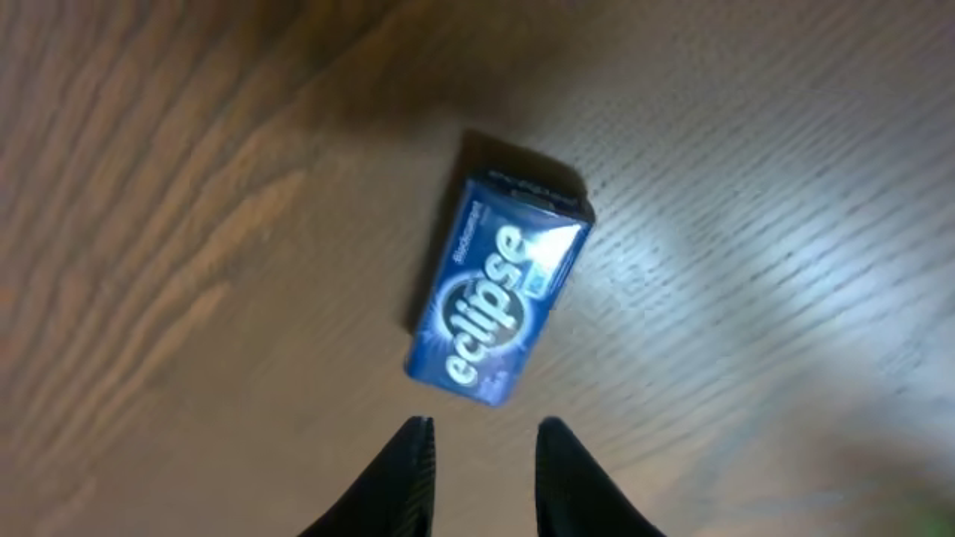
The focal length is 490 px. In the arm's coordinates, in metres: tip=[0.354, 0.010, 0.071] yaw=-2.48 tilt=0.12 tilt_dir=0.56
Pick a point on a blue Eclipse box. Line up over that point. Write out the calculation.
Blue Eclipse box: at (523, 223)
Going straight down, the gripper lands at: (502, 295)
Offset right in the image ≈ 0.005 m
Offset up in the image ≈ 0.024 m
Image right, in the arm's axes = (cos(yaw), sin(yaw)) = (cos(-2.48), sin(-2.48)) = (-0.789, -0.614)
Image up, in the arm's axes = (-sin(yaw), cos(yaw)) = (0.614, -0.789)
Move = offset right * image right + offset up * image up = 0.005 * (-0.789, -0.614) + 0.024 * (0.614, -0.789) = (0.011, -0.022) m
Target = tip + move = (0.354, 0.010) + (0.011, -0.022) = (0.365, -0.012) m
Distance to move = sqrt(0.011^2 + (-0.022)^2) = 0.025 m
Already lined up (within 0.02 m)? 0.025 >= 0.02, so no
